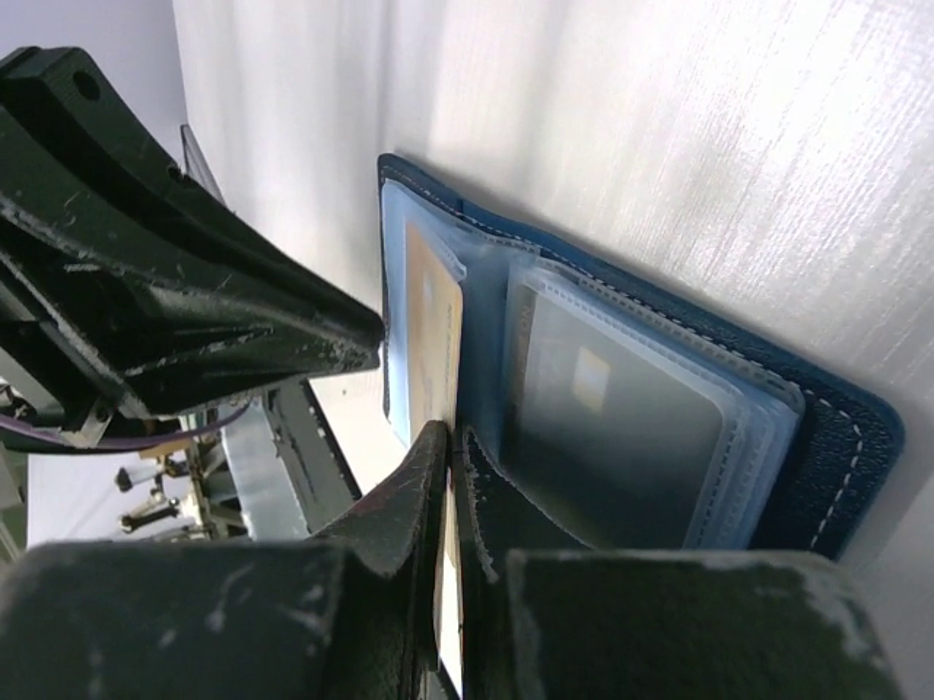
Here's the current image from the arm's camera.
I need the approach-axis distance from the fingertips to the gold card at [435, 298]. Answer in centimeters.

2.6 centimetres

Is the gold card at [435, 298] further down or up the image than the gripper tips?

up

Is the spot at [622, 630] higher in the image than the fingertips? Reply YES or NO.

NO

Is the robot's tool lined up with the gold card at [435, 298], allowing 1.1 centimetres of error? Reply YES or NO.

NO

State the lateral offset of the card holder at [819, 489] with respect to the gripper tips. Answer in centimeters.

5.4 centimetres right

